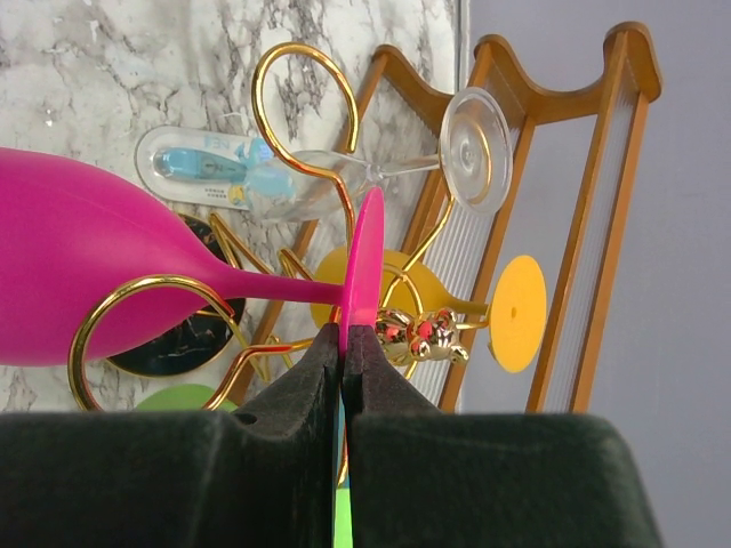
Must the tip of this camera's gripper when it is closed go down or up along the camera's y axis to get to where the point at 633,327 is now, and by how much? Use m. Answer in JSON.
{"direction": "down", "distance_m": 0.051}

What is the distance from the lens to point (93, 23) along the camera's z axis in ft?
1.233

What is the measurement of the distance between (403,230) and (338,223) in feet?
0.411

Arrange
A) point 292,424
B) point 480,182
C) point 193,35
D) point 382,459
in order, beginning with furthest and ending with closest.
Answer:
point 193,35, point 480,182, point 292,424, point 382,459

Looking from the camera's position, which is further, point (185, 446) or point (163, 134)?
point (163, 134)

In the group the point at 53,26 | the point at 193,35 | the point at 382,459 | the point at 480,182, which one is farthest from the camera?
the point at 193,35

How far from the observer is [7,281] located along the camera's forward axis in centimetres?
13.0

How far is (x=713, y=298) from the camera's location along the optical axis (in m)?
0.545

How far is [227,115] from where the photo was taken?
0.464 meters

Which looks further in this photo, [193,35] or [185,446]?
[193,35]

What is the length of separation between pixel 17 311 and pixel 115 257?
0.032m

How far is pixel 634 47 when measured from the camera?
45.3 centimetres

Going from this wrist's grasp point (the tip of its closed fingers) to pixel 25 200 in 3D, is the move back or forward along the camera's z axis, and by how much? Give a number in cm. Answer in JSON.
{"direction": "back", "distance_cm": 1.8}

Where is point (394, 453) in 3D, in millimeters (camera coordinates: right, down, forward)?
(2, 13, 32)

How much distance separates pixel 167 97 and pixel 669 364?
66.7 centimetres

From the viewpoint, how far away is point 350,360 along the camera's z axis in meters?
0.107

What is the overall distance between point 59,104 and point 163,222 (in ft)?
0.997

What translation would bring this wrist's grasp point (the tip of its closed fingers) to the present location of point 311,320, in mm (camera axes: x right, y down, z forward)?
(-62, 36, 402)

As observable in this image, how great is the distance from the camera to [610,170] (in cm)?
46.7

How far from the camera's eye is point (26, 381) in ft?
1.161

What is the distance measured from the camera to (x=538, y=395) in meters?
0.341

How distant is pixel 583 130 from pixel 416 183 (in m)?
0.237

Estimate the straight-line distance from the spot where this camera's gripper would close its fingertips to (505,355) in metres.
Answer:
0.156

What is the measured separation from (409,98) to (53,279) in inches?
23.43

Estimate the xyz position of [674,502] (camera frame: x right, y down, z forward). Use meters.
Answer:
(0.402, 0.297, 0.582)

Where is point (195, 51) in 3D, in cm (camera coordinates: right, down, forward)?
(-16.9, -22.0, 43.8)

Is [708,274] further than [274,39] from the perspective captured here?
Yes
